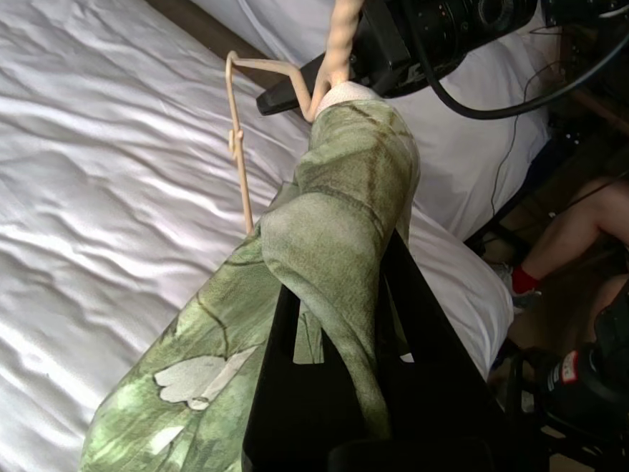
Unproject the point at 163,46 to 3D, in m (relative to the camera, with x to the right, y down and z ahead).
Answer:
(-0.240, -0.298, 0.722)

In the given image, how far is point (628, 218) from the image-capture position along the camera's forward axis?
1.243 metres

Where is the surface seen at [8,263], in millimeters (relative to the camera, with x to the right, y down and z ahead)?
(-286, 26, 416)

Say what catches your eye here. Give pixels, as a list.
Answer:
- shirt (337, 217)

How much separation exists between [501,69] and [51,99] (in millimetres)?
1069

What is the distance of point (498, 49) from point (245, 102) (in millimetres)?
853

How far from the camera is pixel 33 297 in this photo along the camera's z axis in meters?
0.404

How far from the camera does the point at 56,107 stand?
55.2 centimetres

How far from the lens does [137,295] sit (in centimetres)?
45.3

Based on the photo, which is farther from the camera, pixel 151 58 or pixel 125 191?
pixel 151 58

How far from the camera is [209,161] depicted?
1.992ft

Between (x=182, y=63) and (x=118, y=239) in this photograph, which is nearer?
(x=118, y=239)

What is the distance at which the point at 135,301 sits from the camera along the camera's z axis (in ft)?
1.466

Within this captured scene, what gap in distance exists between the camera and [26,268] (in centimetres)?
42.3

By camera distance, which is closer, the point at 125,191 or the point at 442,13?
the point at 442,13

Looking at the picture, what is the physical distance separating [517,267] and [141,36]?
130.5 centimetres

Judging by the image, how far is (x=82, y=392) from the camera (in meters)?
0.373

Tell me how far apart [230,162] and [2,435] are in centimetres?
40.0
